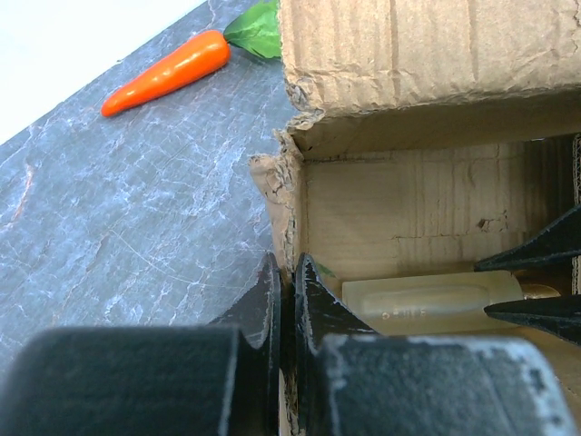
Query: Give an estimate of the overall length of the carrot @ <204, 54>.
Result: 0.168 m
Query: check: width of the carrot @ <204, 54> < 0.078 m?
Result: yes
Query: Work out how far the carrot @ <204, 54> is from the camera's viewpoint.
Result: 0.429 m
